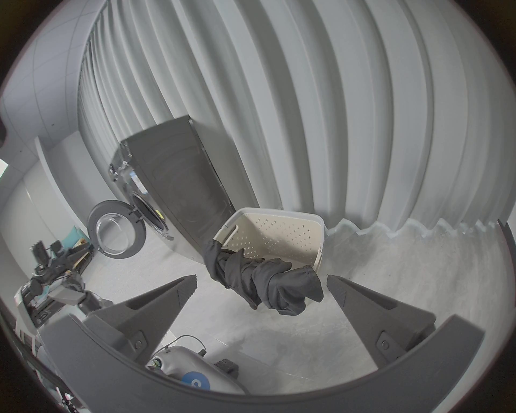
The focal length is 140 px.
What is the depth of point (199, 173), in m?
0.725
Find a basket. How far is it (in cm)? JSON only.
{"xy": [279, 232], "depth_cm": 61.3}
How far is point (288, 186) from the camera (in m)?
0.721
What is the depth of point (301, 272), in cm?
30.6
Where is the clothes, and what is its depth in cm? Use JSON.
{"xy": [264, 279], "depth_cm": 34.8}
